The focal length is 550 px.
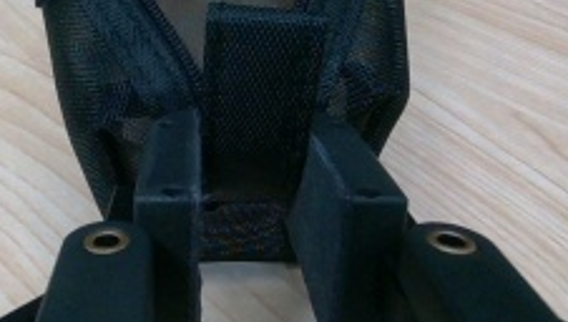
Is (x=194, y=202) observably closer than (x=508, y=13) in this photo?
Yes

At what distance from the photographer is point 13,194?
0.160 metres

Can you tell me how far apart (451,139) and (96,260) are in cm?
14.6

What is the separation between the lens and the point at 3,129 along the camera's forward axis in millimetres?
175

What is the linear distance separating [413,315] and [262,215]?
4.2 cm

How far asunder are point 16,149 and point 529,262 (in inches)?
6.22

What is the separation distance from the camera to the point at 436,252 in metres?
0.074

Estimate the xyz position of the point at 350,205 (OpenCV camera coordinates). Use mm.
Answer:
(9, 6, 76)

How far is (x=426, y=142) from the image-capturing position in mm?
187

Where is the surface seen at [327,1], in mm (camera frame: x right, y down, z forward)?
(8, -29, 100)

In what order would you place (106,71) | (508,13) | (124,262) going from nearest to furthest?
(124,262), (106,71), (508,13)

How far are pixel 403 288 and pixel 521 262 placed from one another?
100mm

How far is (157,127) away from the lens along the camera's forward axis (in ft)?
0.290

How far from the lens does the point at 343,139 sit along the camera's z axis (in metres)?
0.092

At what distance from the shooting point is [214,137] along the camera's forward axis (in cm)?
8.8

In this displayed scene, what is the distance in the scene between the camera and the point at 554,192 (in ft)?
0.586

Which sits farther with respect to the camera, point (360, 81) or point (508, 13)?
point (508, 13)

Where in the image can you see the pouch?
(89, 84)
